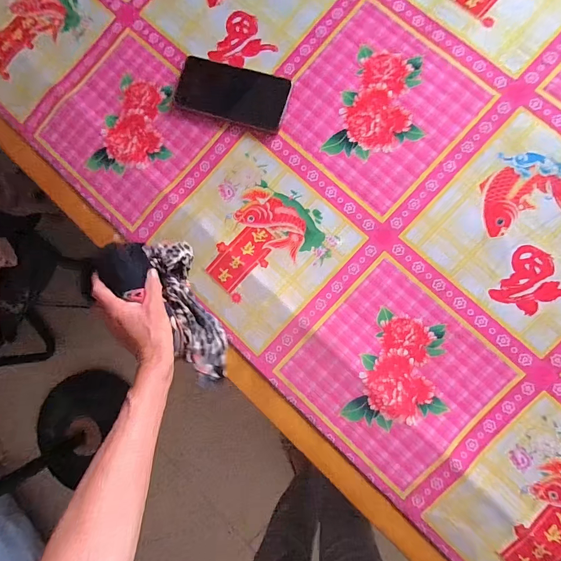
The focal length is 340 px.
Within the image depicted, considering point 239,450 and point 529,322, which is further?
point 239,450

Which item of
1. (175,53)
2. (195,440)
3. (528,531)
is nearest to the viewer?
(528,531)

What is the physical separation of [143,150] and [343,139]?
0.965 feet

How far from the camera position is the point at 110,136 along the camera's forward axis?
51.0 cm

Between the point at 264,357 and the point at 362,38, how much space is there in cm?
46.0

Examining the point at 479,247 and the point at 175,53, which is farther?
the point at 175,53

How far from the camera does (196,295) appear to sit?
1.562 feet

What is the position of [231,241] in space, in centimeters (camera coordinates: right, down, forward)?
(-7.1, -5.6, 48.1)

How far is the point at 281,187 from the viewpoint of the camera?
18.86 inches

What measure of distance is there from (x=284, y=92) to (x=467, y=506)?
597 mm

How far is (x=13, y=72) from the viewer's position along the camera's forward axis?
0.539 meters

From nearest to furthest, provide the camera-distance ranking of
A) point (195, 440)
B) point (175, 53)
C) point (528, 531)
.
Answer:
point (528, 531), point (175, 53), point (195, 440)

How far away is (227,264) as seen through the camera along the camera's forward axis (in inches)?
18.71

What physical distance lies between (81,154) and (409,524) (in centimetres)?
69.0

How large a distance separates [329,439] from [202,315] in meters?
0.238

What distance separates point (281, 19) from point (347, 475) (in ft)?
2.094

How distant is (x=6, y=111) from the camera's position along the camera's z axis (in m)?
0.535

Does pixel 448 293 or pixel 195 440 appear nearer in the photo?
pixel 448 293

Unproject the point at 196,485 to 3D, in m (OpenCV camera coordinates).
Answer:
(-0.277, 0.678, 1.113)

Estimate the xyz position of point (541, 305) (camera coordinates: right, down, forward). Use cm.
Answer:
(32.8, 3.2, 42.3)

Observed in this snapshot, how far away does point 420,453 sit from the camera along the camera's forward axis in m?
0.428

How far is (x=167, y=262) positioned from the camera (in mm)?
448

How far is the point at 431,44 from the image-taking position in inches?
17.87
